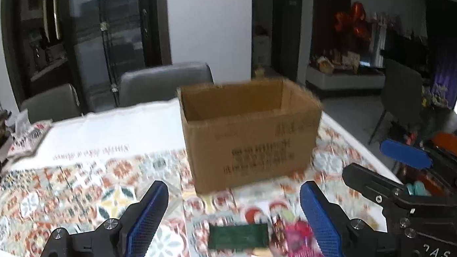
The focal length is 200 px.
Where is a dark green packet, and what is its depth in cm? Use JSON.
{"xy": [244, 236], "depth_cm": 26.8}
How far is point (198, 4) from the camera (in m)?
1.17
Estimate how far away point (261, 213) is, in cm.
32.1
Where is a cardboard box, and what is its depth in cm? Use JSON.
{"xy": [253, 130], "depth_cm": 30.0}
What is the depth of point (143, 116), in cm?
61.3
